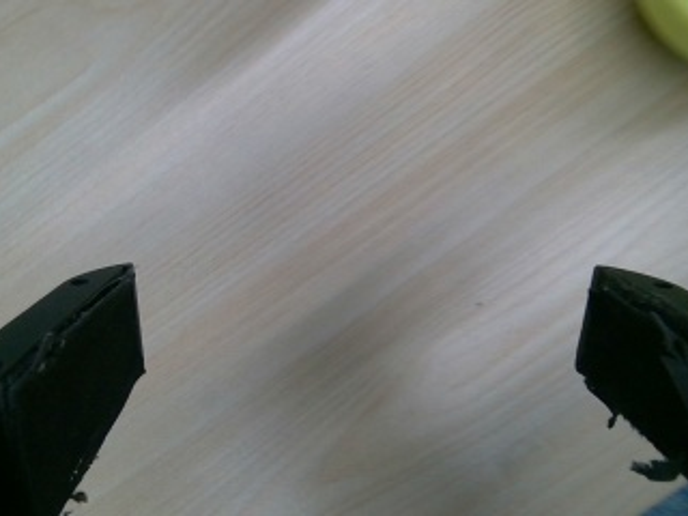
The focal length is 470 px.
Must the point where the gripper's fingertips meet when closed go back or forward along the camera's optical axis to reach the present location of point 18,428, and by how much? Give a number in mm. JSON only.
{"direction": "back", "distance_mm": 57}

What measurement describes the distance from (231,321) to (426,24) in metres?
0.119

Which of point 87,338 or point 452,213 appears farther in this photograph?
point 452,213

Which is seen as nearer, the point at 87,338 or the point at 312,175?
the point at 87,338

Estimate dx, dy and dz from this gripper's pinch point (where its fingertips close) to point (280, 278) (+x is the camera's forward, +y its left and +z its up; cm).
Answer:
(4.1, 2.4, 0.1)

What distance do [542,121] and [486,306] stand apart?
6.4 centimetres

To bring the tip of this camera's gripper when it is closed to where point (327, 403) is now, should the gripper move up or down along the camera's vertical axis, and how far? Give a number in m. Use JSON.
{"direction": "down", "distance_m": 0.040}

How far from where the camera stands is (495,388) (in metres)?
0.156

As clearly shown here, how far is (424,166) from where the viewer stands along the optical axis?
156 mm

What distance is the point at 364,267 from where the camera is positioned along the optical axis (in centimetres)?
15.5

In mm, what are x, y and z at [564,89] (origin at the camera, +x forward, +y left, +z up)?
(157, -72, 56)

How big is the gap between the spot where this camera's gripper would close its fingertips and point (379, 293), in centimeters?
4.2

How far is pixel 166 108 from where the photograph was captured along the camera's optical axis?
15.5 cm

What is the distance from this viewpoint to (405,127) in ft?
0.513

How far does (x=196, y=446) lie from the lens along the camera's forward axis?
153 millimetres

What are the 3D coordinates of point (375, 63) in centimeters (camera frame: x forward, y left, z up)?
(15.6, -1.0, 6.5)

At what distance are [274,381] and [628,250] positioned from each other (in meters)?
0.124

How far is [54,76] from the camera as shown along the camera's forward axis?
0.155 m

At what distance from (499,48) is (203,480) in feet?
0.572

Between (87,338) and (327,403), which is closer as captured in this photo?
(87,338)

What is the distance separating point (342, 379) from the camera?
0.155m

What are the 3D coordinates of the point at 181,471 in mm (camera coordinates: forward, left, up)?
(153, 54, -72)

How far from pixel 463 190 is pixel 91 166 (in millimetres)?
126

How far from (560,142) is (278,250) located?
0.099 meters

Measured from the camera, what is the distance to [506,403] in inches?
6.12
